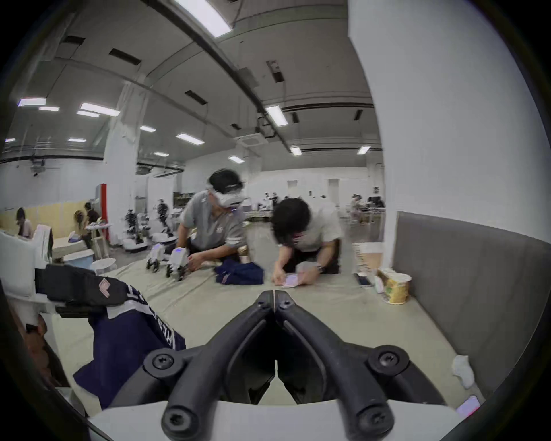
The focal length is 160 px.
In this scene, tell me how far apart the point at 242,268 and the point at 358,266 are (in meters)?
1.80

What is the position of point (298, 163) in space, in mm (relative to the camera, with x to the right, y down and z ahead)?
(1339, -3298, 8951)

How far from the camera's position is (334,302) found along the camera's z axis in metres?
0.63

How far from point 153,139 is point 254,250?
936.2 cm

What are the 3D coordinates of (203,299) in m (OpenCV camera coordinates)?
(-0.336, 0.369, 0.664)

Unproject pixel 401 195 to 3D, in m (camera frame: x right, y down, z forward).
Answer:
(0.876, -0.176, 0.912)

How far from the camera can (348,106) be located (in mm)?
3643

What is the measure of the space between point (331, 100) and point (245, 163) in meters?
6.26

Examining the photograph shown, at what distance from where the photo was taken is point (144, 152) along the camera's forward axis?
738.4cm

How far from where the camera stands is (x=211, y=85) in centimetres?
426.5

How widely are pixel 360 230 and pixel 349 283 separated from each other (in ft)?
16.35

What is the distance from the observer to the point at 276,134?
18.886 ft

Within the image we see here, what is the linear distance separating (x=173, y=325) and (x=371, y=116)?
31.360 ft

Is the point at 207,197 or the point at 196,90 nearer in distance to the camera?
the point at 207,197

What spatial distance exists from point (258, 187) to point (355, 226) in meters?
6.04

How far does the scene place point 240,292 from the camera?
755 millimetres

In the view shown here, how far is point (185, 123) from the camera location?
643.6cm

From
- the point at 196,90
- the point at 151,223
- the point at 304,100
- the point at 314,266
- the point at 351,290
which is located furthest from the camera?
the point at 304,100

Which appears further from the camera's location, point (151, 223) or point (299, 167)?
point (299, 167)

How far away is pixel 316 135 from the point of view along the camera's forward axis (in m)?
8.94

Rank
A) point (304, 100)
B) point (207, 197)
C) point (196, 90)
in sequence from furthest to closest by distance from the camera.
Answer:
point (304, 100)
point (196, 90)
point (207, 197)

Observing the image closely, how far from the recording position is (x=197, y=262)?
1013mm
